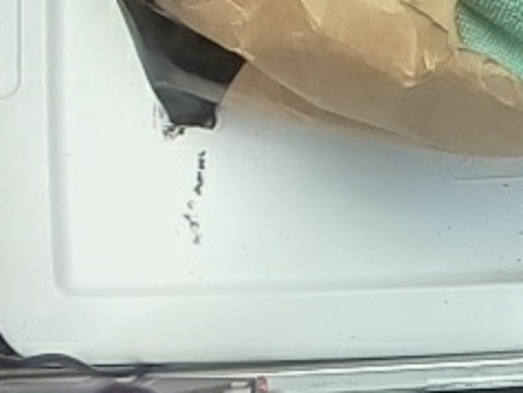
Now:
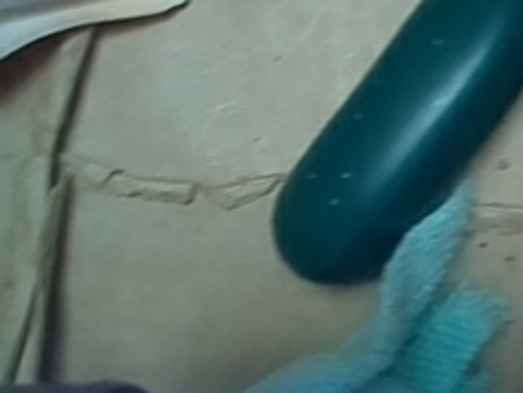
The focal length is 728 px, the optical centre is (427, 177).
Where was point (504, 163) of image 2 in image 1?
out of view
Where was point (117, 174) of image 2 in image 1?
out of view
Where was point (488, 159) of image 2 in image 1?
out of view
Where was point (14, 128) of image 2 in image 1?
out of view
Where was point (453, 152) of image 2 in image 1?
out of view
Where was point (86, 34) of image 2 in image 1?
out of view
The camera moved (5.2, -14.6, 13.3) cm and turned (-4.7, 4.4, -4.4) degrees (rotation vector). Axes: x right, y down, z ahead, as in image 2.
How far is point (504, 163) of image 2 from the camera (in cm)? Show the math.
Same point in image 1: out of view, so can't triangulate
Depth ≈ 14.7 cm
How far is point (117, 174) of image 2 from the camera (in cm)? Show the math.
Same point in image 1: out of view, so can't triangulate
Depth ≈ 14.1 cm
